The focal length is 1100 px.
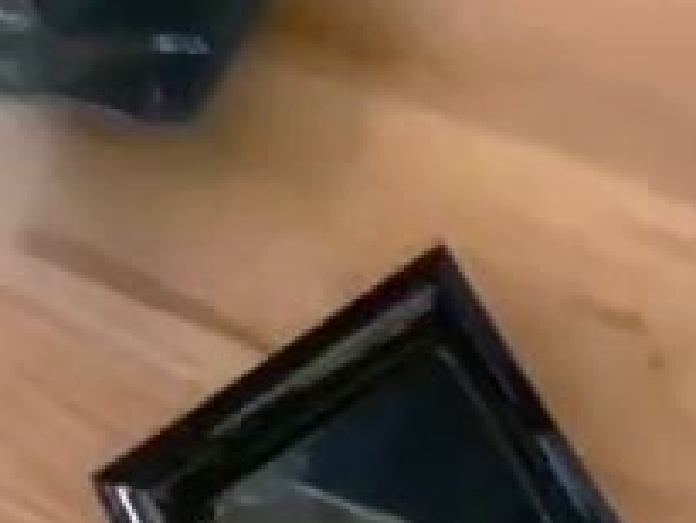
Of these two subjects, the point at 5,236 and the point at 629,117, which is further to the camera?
the point at 5,236

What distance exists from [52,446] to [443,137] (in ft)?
0.270

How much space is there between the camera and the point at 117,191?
201 mm

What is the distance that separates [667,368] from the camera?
157mm

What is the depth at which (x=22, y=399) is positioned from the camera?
19.4cm

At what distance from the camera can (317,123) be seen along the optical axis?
0.192m

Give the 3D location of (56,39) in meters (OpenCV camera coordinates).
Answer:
(-0.044, -0.034, 0.184)

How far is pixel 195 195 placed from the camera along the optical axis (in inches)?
7.69

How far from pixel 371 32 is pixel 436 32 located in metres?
0.011

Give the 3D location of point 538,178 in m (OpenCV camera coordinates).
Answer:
(0.030, -0.013, 0.174)

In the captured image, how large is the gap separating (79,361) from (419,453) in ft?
0.210

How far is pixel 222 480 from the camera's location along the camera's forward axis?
0.555ft

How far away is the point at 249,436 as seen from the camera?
167mm

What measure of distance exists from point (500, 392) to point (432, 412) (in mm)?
15

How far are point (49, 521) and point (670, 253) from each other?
0.357 feet

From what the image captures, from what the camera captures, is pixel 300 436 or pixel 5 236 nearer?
pixel 300 436

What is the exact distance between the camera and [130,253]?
0.643ft

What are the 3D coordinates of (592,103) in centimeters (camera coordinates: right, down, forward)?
(3.9, -2.5, 17.5)

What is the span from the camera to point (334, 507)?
16.4 centimetres

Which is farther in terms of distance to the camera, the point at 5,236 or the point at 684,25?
the point at 5,236
